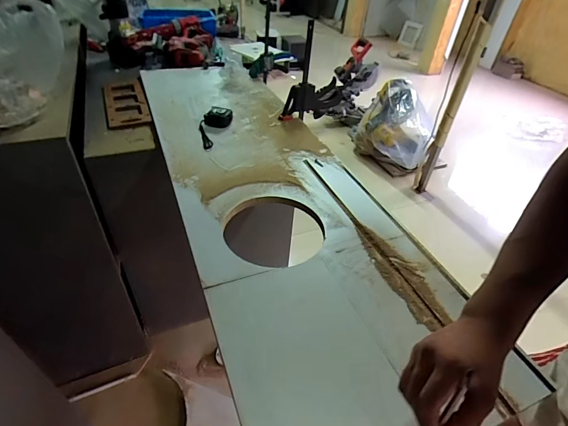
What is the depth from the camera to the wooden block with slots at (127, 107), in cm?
99.9
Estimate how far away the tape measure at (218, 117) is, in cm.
90.1
